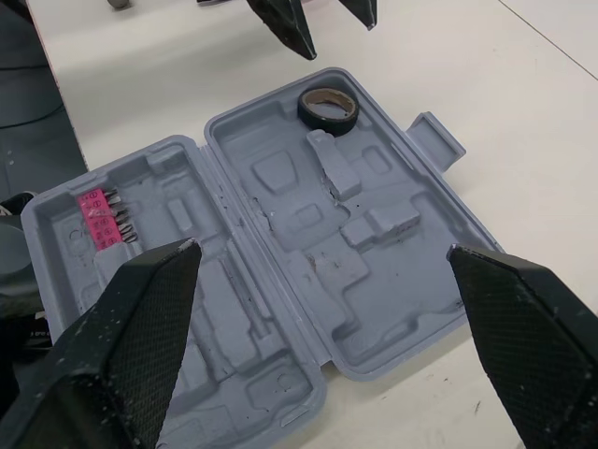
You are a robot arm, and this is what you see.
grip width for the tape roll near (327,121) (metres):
0.04
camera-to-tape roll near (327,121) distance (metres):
0.25
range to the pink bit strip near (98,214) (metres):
0.23
